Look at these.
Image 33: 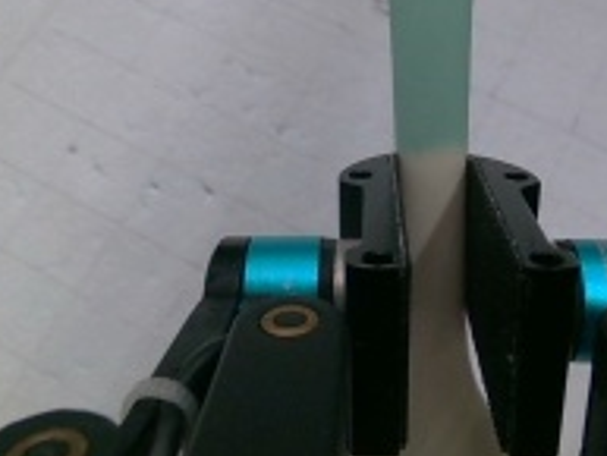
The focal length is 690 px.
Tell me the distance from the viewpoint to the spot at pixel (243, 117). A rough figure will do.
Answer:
188 mm.
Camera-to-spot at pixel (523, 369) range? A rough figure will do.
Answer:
79 mm.
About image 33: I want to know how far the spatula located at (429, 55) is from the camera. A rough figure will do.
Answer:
90 mm.
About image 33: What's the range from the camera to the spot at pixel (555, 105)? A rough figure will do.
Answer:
183 mm.
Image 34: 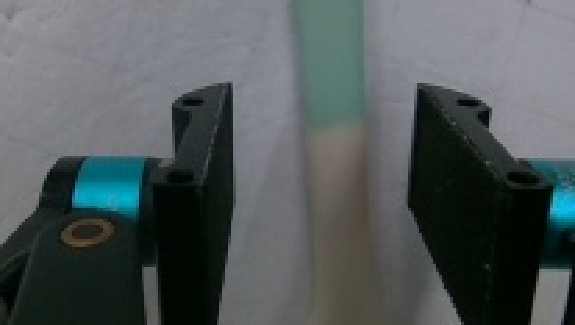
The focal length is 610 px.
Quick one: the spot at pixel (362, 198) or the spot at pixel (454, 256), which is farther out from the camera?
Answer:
The spot at pixel (362, 198).
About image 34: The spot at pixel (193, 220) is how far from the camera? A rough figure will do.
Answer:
71 mm.
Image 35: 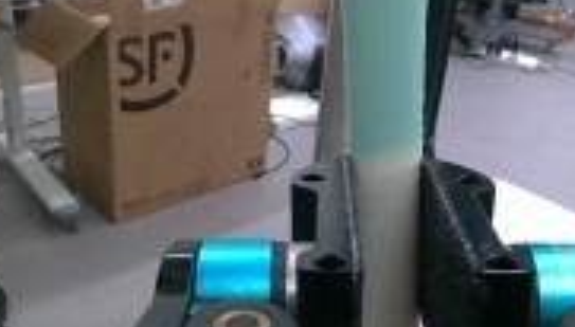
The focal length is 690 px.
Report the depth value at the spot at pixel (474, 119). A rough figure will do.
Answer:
2736 mm.
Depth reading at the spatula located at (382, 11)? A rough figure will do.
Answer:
91 mm.
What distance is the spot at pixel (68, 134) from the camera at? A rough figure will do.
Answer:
1907 mm.
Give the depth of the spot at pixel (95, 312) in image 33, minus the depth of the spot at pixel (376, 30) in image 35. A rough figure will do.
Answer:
85 mm.
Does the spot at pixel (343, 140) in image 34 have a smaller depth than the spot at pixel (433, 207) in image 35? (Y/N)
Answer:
N.
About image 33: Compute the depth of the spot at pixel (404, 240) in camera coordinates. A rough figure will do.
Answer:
84 mm.
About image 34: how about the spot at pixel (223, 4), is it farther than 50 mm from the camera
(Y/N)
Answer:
Y.
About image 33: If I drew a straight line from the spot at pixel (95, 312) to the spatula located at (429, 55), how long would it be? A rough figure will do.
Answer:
119 mm.
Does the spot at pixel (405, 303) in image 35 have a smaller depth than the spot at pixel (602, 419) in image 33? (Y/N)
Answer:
N.
